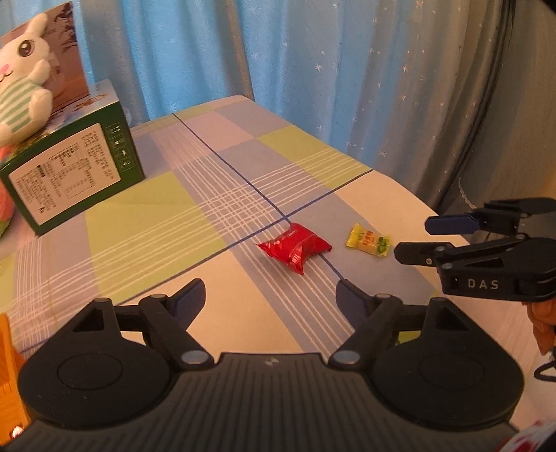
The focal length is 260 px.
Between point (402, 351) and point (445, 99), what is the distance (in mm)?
985

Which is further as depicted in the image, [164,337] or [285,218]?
[285,218]

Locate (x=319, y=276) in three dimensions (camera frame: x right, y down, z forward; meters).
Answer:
(0.046, 0.054, 0.242)

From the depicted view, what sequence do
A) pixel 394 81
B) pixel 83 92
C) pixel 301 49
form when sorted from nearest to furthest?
pixel 83 92 < pixel 301 49 < pixel 394 81

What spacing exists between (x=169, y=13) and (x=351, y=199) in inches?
23.57

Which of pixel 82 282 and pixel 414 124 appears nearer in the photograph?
pixel 82 282

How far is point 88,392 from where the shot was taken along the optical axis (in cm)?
3.8

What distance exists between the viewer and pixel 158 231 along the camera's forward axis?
0.279m

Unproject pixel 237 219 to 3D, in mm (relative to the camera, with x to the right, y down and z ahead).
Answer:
(-38, 0, 291)

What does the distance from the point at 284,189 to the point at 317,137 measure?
508mm

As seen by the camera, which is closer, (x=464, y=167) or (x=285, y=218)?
(x=285, y=218)

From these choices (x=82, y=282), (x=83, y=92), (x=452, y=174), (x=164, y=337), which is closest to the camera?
(x=164, y=337)

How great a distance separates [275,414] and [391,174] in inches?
44.62

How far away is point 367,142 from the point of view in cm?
91.6

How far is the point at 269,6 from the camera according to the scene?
479 millimetres

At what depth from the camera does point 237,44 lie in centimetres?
47.2

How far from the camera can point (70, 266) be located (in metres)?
0.240

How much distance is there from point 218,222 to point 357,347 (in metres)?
0.243

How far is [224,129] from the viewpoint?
0.445 m

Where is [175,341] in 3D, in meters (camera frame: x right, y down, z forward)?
(-0.028, 0.035, 0.065)

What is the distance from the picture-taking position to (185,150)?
0.400 m

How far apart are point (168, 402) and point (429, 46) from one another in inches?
39.89

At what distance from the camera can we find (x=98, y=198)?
0.310m
